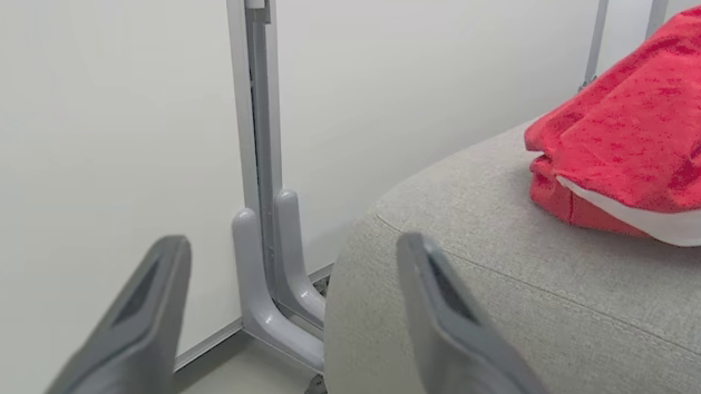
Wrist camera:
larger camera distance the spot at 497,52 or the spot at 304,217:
spot at 497,52
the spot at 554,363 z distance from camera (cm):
36.3
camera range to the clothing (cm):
33.9
